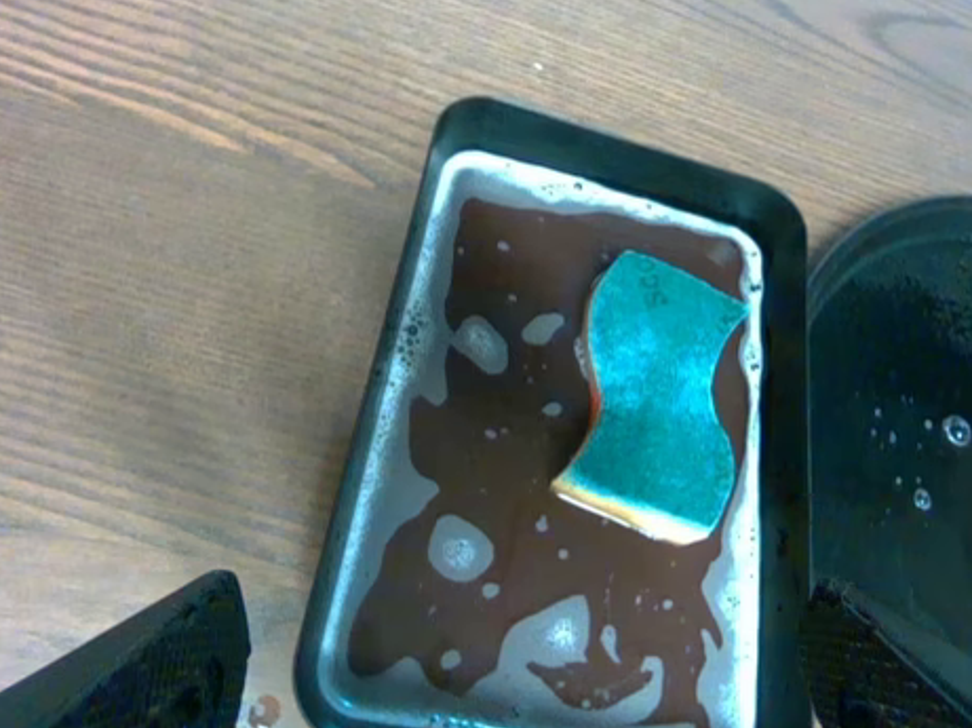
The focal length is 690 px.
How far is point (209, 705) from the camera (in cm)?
8.5
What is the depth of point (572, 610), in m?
0.272
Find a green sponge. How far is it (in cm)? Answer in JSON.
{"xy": [650, 473], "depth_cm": 28.0}
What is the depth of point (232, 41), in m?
0.341
